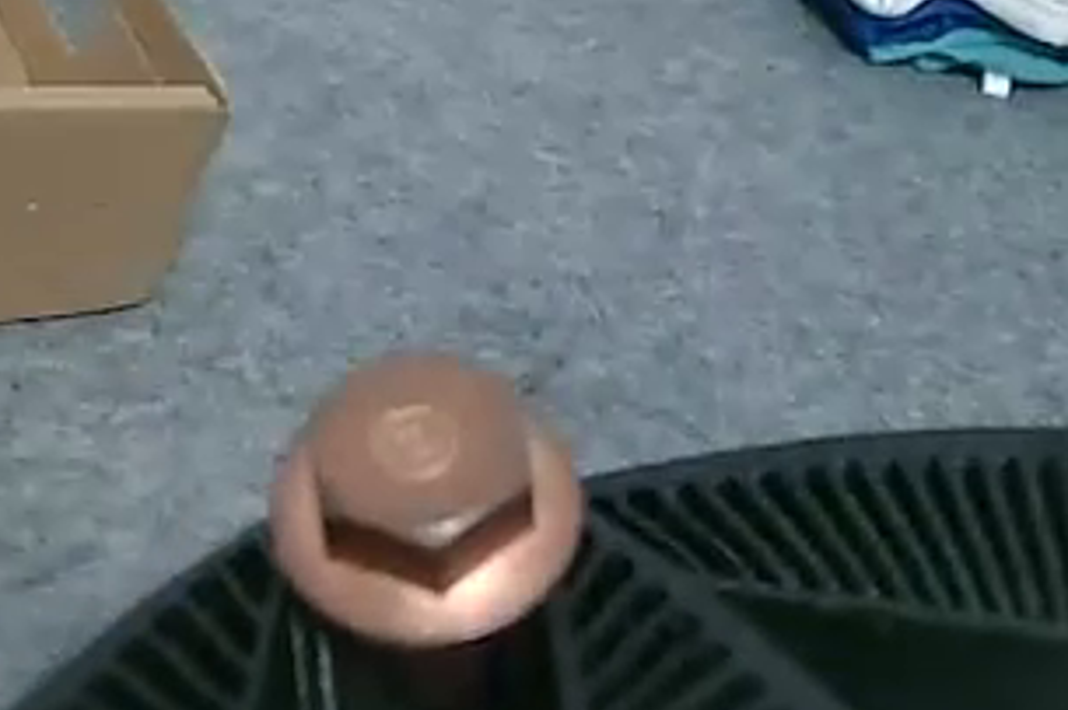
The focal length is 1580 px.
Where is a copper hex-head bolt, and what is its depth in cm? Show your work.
Position in the image: (425, 494)
Edges: (312, 608), (526, 416)
Size in the image = sqrt((526 - 312)**2 + (608 - 416)**2) = 288 px
Actual size ~ 2.0 cm
Distance = focal length * actual size / size in the image = 1580 * 2.0 / 288 = 11.0 cm
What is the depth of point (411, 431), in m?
0.107
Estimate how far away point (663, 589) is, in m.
0.106
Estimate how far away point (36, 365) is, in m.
0.364
